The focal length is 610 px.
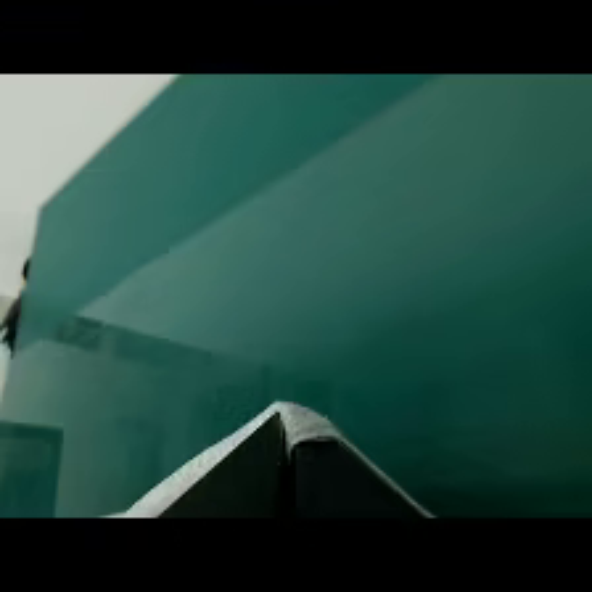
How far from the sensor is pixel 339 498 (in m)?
0.113

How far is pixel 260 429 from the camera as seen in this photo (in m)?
0.151

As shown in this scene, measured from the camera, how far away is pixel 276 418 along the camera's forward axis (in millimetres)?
158

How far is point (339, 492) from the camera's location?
0.115 m

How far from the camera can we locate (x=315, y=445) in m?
0.139

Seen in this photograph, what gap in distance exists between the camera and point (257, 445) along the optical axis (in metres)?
0.139

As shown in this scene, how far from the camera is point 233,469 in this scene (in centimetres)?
12.7

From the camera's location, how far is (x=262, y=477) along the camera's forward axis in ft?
0.413
